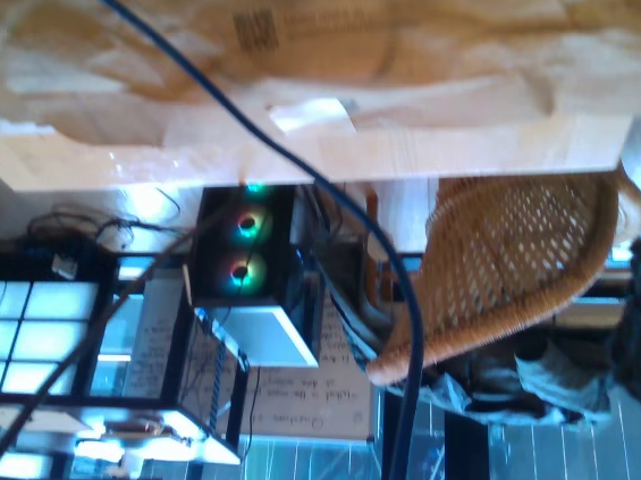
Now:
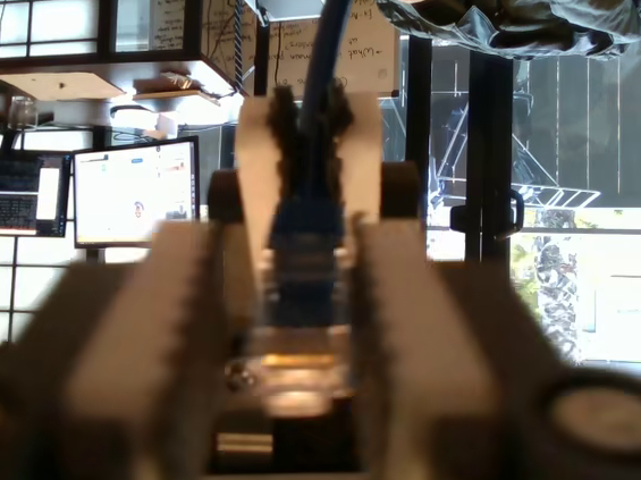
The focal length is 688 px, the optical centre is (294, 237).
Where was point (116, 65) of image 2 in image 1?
[89, 407]
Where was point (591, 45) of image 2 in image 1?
[563, 416]
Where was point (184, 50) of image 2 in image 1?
[161, 399]
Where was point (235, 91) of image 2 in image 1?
[207, 436]
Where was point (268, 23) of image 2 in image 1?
[248, 367]
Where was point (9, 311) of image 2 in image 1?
out of view
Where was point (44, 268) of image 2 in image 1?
out of view
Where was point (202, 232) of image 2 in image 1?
moved
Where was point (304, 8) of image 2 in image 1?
[284, 357]
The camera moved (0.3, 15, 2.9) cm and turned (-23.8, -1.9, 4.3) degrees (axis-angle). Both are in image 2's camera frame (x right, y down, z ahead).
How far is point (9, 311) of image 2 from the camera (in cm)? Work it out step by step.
Match in image 1: out of view, so can't triangulate
Depth ≈ 253.5 cm
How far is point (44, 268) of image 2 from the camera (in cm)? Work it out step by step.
Match in image 1: out of view, so can't triangulate
Depth ≈ 250.1 cm
